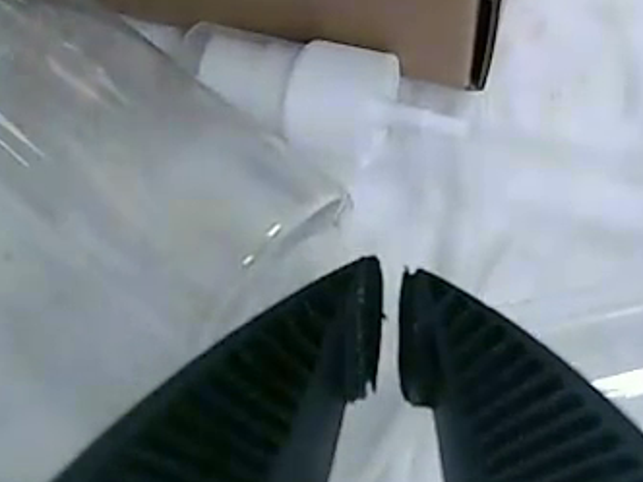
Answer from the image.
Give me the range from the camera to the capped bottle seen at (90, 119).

about 185 millimeters

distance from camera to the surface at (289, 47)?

about 189 millimeters

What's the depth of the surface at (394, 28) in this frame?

about 176 millimeters

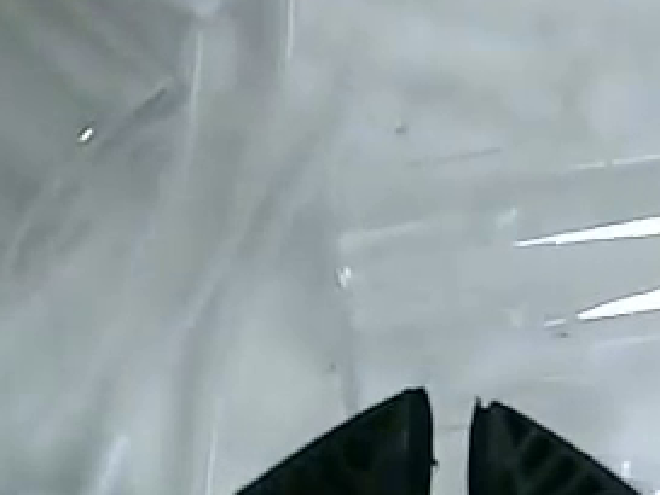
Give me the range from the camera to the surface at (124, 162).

about 198 millimeters

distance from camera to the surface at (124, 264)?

about 198 millimeters

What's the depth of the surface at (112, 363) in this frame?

about 197 millimeters

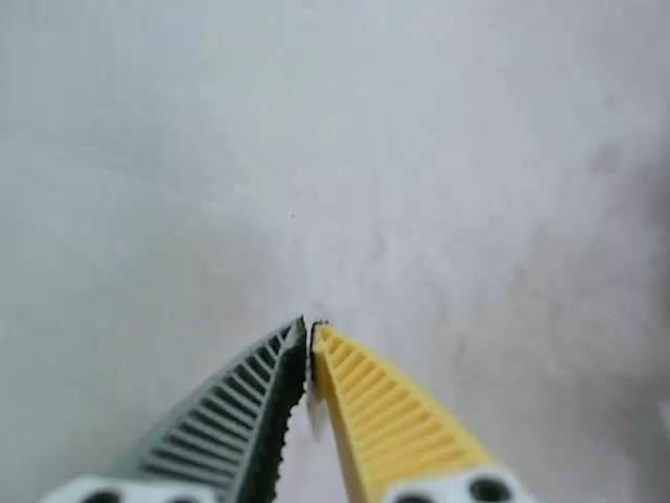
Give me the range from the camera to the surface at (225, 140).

about 248 millimeters

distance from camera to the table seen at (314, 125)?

about 245 millimeters

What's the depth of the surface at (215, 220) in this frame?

about 236 millimeters

